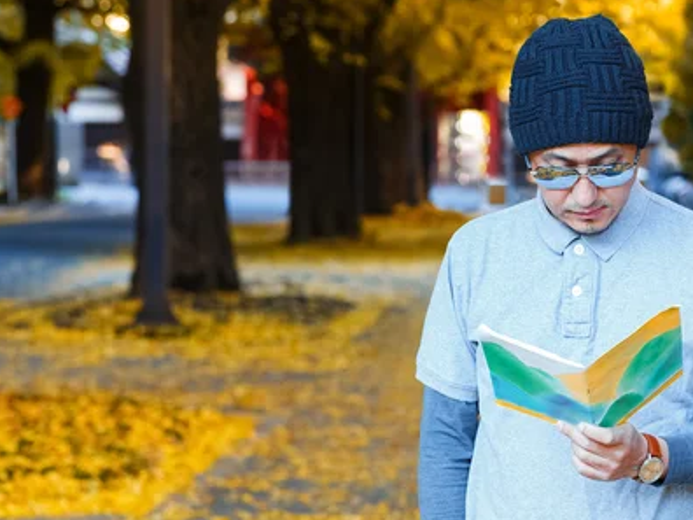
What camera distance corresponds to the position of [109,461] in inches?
395

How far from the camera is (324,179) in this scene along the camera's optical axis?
114ft

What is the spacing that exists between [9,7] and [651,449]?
5303 cm

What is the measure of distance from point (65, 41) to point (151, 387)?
43.9 m

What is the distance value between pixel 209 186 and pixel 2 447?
11.0 meters

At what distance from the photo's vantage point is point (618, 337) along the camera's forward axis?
3095mm

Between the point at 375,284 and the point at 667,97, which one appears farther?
the point at 667,97

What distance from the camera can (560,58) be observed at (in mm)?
3117

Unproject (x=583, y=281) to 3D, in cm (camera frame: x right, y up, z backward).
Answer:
(35, -3, -311)

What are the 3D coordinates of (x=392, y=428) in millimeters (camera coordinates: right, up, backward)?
(261, -945, -11936)

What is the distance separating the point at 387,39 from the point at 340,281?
11467 mm

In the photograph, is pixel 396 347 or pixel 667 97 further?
pixel 667 97

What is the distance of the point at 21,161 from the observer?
56112 millimetres

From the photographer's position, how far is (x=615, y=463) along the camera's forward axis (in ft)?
9.33

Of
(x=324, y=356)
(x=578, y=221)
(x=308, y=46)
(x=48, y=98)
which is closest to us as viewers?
(x=578, y=221)

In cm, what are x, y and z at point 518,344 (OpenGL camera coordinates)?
(24, -12, -291)

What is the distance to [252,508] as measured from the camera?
918 centimetres

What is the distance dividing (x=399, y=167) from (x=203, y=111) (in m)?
29.1

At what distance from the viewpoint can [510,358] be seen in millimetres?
2919

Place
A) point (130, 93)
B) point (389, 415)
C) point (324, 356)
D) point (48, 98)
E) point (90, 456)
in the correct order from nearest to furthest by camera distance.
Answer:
1. point (90, 456)
2. point (389, 415)
3. point (324, 356)
4. point (130, 93)
5. point (48, 98)

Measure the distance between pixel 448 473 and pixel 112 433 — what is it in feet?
25.5

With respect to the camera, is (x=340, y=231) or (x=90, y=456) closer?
(x=90, y=456)

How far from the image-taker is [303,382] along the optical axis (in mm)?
14187
